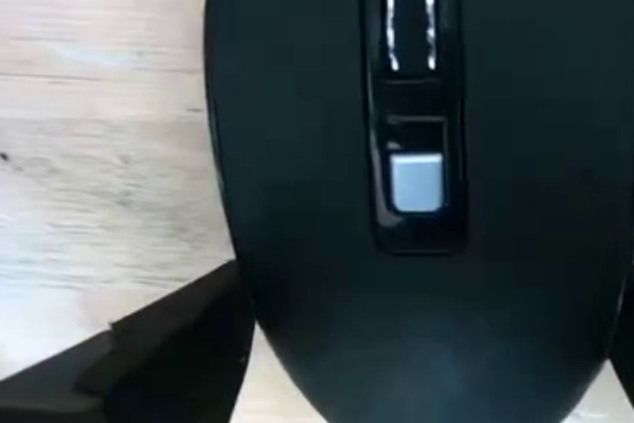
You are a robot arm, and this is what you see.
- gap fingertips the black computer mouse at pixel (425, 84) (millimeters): 47
